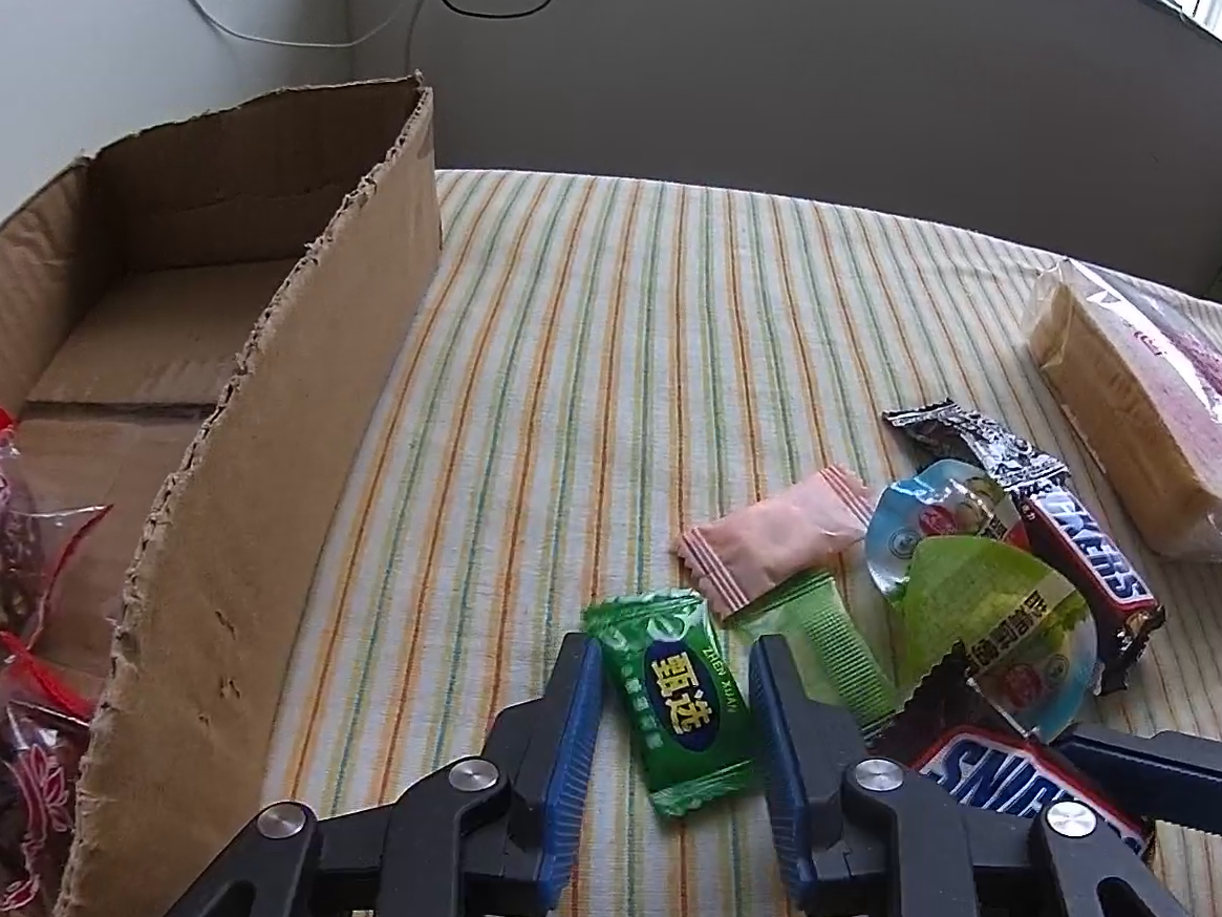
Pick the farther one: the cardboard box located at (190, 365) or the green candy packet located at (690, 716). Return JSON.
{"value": "cardboard box"}
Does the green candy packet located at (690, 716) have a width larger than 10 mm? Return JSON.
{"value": true}
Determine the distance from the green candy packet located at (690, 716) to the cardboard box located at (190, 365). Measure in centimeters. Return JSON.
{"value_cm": 17.7}
